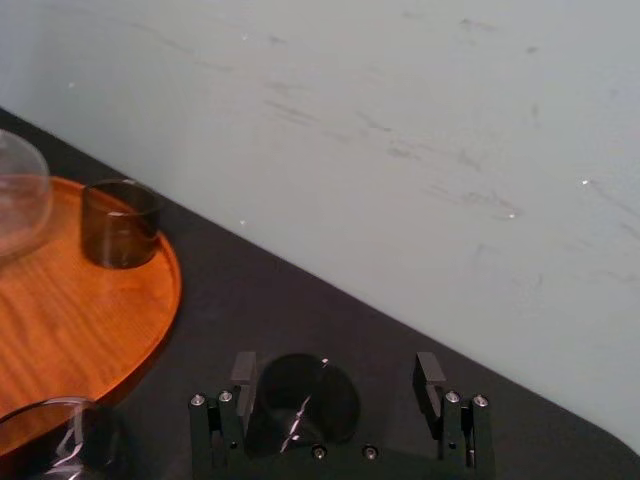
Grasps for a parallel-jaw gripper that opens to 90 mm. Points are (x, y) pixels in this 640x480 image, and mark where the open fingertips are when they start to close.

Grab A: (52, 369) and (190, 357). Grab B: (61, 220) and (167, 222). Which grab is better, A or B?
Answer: B

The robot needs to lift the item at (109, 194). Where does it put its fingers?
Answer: [[67, 236], [174, 235]]

